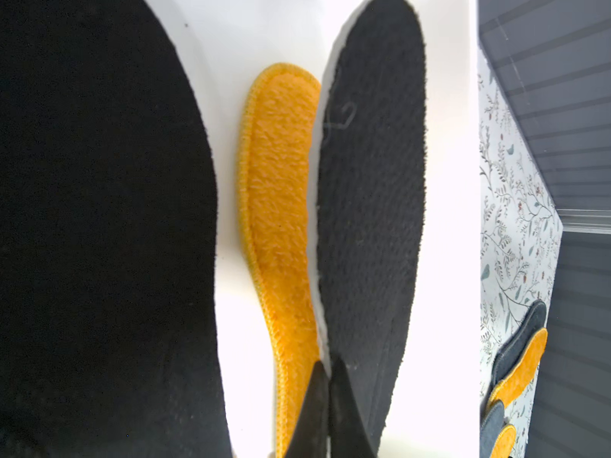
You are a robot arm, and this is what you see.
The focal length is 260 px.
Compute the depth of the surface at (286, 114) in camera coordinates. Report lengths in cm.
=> The depth is 13.2 centimetres.
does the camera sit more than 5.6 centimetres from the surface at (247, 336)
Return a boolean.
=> True
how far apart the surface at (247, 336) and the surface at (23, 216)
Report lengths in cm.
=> Straight line: 9.4 centimetres.
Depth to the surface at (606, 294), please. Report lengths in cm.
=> Maybe 48.3 centimetres.
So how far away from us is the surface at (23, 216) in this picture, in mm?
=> That's 74 millimetres.
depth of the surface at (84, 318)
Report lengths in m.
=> I'd say 0.085 metres.
